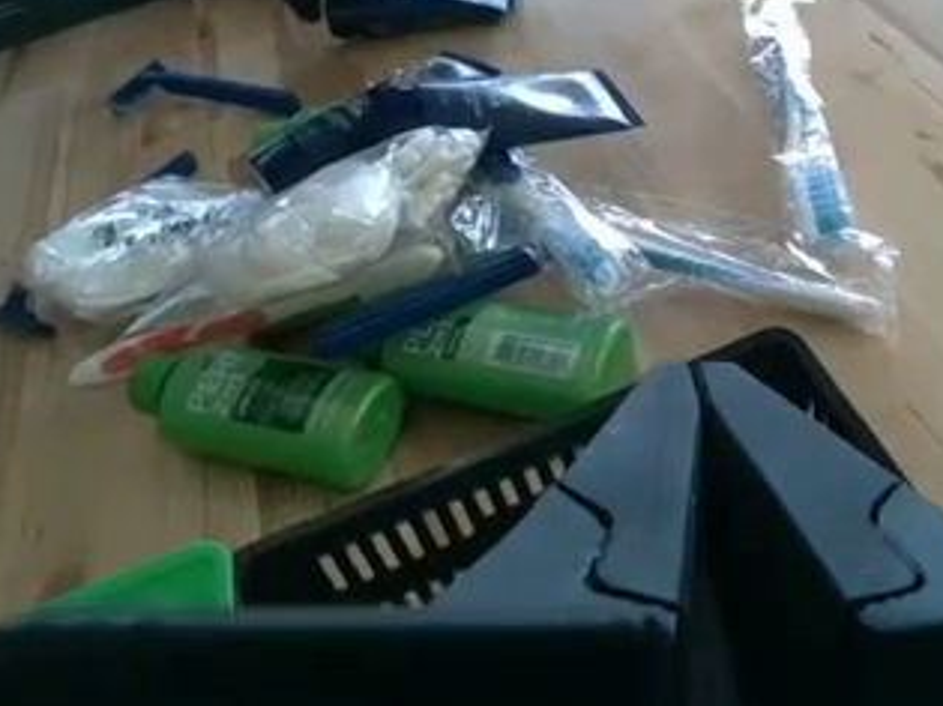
> How far should the jaws open to grab the green bottle at (291, 414)? Round it.
0.03 metres
> Say the depth of the green bottle at (291, 414). Round it.
0.30 metres
